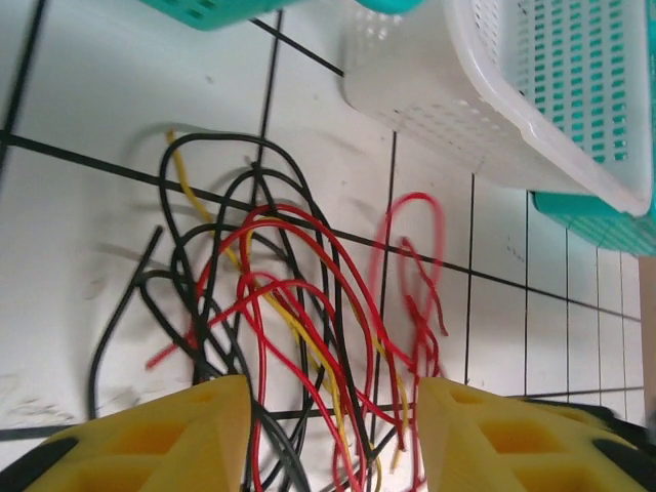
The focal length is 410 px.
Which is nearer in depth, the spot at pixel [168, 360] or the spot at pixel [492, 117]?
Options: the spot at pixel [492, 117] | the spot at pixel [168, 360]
the spot at pixel [168, 360]
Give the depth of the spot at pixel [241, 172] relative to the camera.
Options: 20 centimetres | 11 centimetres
20 centimetres
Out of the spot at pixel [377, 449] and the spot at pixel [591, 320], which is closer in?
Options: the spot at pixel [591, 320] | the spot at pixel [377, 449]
the spot at pixel [377, 449]
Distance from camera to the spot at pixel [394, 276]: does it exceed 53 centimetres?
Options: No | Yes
No
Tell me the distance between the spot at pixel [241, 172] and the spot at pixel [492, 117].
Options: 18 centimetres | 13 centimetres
13 centimetres
